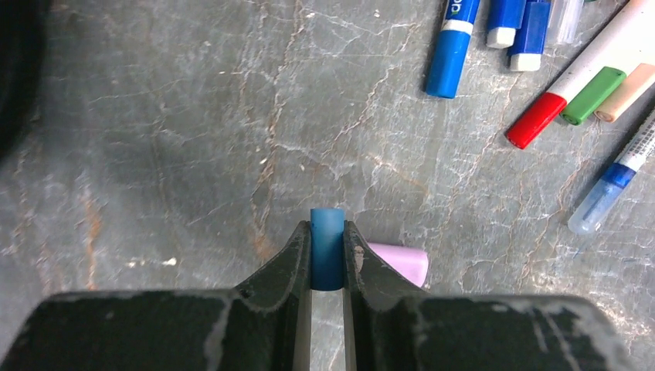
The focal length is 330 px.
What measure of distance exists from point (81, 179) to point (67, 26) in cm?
8.0

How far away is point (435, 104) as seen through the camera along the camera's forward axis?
0.590ft

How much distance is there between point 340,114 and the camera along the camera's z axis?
181mm

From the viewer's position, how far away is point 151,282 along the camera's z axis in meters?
0.204

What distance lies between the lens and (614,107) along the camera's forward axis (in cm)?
17.2

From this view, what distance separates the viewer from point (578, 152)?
0.187 meters

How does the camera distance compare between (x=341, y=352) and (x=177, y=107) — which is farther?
(x=341, y=352)

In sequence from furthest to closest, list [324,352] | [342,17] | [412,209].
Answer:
[324,352]
[412,209]
[342,17]

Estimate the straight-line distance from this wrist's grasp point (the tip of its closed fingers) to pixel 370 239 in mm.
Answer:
56

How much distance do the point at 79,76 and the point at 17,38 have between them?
35 mm

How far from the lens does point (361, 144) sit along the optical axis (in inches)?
7.27

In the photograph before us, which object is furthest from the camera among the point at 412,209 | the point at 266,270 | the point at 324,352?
the point at 324,352

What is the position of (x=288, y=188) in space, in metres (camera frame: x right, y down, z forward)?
(-0.025, 0.001, 0.191)

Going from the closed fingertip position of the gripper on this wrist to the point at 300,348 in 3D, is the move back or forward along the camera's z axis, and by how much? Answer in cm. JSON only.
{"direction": "back", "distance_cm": 7.4}

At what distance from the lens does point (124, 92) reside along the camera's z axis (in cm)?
17.7

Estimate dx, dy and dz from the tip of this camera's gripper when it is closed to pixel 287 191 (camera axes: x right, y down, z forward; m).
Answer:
(-0.024, -0.016, 0.041)

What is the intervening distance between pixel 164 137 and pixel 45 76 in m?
0.067

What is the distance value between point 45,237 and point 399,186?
211mm

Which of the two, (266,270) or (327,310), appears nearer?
(266,270)

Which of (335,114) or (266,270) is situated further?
(335,114)

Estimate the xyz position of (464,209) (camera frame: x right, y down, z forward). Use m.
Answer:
(0.077, 0.014, 0.194)

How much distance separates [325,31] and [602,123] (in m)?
0.159

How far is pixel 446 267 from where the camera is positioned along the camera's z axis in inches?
7.99

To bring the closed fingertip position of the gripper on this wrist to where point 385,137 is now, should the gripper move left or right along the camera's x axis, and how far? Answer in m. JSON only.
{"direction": "right", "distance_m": 0.031}

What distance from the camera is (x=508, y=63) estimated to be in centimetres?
17.5

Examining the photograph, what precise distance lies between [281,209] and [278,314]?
14.7cm

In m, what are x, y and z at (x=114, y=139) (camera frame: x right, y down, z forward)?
(-0.120, -0.026, 0.183)
